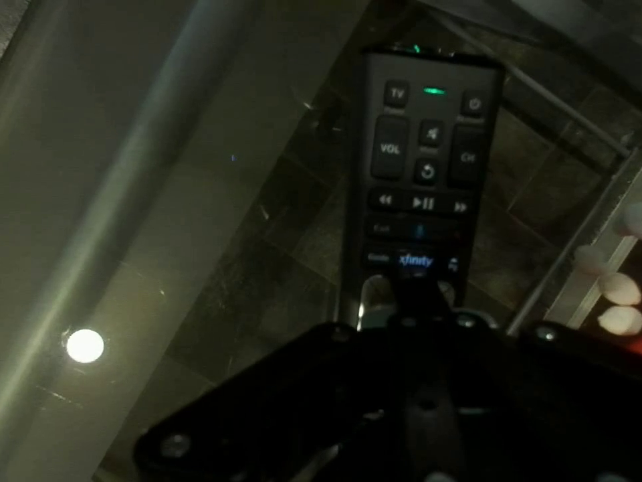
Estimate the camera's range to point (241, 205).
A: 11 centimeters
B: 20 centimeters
B
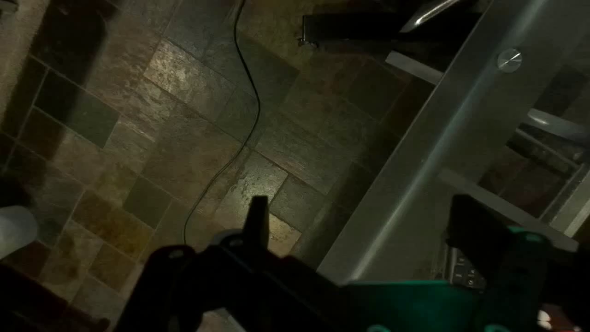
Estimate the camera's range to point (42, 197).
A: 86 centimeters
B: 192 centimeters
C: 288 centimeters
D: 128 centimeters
D
